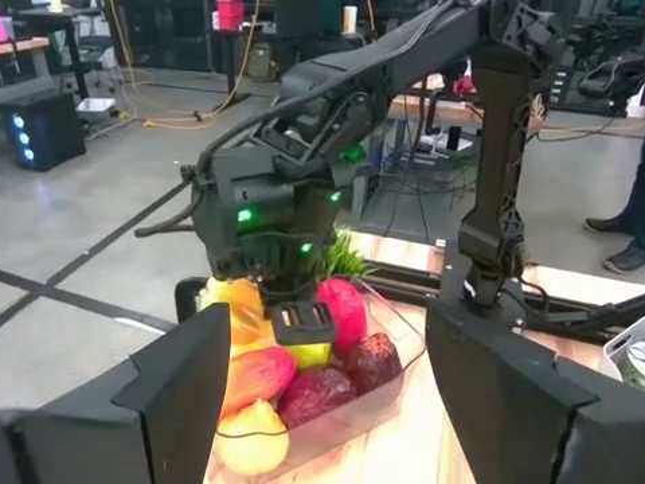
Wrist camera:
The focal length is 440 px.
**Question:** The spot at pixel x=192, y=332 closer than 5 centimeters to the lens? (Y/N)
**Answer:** N.

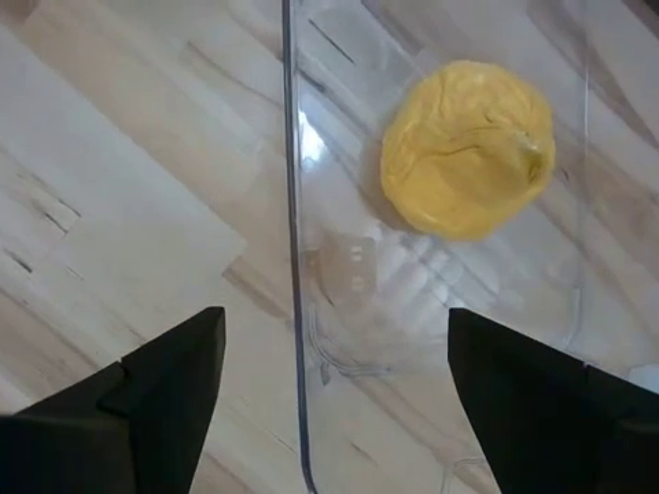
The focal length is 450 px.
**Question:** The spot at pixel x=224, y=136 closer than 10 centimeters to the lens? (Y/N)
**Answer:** N.

